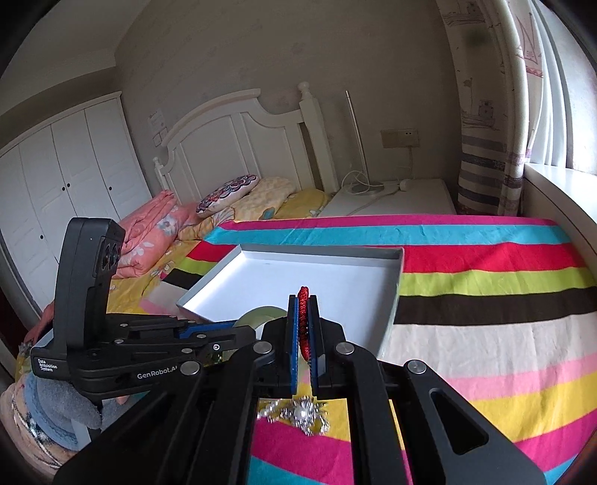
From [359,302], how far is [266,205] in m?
0.84

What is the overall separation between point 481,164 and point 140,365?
33.81 inches

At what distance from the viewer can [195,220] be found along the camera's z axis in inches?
48.30

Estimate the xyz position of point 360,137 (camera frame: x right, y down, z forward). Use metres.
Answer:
(0.283, -0.515, 0.974)

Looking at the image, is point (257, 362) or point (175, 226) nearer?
point (257, 362)

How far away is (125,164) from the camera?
1.70m

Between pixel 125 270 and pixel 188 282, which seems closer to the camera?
pixel 188 282

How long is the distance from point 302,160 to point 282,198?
0.765 feet

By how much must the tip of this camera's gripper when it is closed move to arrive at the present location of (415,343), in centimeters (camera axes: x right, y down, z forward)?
(11.2, 5.9, 6.4)

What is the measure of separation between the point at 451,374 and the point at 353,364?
0.16 m

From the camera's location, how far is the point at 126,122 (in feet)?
5.27

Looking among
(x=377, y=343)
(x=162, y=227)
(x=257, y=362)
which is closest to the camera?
(x=257, y=362)

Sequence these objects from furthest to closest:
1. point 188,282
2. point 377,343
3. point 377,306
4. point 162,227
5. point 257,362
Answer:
1. point 162,227
2. point 188,282
3. point 377,306
4. point 377,343
5. point 257,362

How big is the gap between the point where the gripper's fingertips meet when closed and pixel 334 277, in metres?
0.19

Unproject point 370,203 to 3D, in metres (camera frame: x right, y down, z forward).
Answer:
(0.269, -0.165, 0.846)

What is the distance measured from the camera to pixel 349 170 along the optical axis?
108.5 cm

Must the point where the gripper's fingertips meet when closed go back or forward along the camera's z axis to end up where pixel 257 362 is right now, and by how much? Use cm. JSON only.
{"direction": "back", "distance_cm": 5.9}

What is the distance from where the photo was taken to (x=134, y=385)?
84 millimetres

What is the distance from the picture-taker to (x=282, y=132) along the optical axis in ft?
3.56

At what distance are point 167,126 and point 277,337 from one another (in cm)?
197.1

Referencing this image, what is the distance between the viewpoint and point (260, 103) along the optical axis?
1067 millimetres

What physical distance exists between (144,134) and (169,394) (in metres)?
2.36

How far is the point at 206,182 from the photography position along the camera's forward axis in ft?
4.96

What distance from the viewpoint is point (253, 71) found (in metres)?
0.96

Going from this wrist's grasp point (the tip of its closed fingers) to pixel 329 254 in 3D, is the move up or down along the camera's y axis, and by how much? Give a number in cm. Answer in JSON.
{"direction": "up", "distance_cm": 2.5}

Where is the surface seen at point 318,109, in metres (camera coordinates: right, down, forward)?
(0.084, -0.653, 0.951)

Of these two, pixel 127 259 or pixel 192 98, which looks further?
pixel 192 98
